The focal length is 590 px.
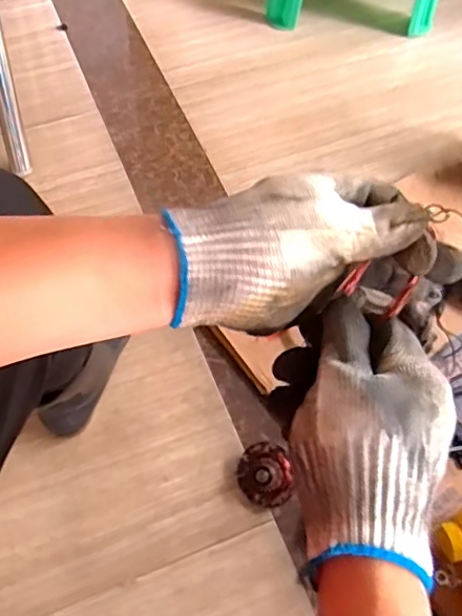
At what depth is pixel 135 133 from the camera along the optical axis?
3.582 feet

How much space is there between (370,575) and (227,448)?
22.50 inches

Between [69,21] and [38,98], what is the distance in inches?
10.45

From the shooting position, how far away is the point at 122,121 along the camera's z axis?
1.101 metres

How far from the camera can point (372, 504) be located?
0.850 feet

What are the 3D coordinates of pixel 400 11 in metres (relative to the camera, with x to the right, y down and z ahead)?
(0.392, -0.689, 1.352)

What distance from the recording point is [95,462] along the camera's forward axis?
0.796m

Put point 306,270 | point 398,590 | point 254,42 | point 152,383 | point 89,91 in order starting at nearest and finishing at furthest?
point 398,590, point 306,270, point 152,383, point 89,91, point 254,42

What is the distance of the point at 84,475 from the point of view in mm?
787

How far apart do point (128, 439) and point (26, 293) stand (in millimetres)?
558

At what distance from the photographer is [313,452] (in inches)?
10.90

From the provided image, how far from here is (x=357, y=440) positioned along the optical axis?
270 millimetres

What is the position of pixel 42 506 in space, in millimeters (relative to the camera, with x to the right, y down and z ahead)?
(-243, 255, 762)

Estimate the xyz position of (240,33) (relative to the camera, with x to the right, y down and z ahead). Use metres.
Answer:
(0.022, -0.621, 1.299)

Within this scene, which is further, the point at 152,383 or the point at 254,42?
the point at 254,42

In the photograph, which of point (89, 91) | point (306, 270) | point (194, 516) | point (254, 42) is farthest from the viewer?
point (254, 42)

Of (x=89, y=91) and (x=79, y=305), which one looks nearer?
(x=79, y=305)

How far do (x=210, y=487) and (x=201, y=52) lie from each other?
0.922m

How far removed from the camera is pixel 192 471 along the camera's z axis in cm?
79.6

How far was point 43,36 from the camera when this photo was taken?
1.225 meters

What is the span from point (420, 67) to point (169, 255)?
1180 millimetres

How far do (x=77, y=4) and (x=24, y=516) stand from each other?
1.137 m

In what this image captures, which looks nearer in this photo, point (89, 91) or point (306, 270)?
point (306, 270)
